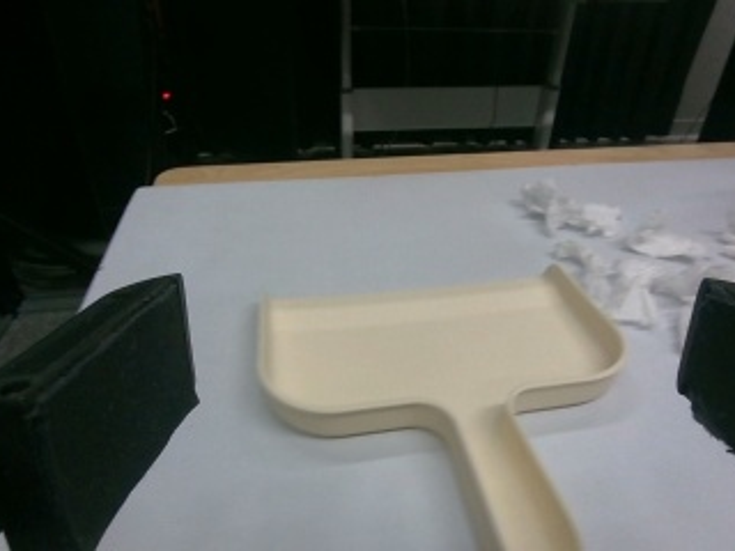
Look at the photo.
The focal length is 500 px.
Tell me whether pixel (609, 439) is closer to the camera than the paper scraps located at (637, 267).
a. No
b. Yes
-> b
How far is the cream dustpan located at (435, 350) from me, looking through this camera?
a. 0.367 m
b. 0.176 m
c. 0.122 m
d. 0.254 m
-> d
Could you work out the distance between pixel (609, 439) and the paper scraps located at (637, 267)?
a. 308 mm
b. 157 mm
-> b
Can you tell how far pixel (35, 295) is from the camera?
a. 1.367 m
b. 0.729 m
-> a
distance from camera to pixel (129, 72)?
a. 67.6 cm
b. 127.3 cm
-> b
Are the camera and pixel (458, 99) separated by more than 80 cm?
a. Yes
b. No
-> a
